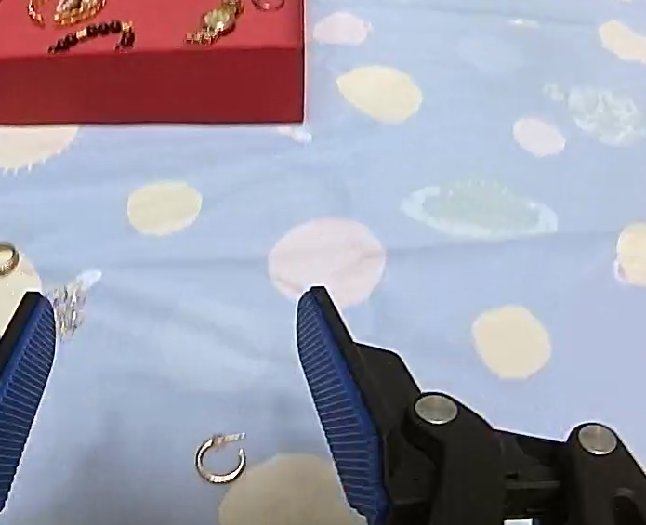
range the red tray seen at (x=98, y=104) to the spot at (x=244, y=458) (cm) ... 19.1
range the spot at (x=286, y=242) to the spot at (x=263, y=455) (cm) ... 9.3
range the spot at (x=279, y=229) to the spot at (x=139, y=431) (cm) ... 10.5
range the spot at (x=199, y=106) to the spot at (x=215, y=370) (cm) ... 13.5
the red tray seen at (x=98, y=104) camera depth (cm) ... 26.9
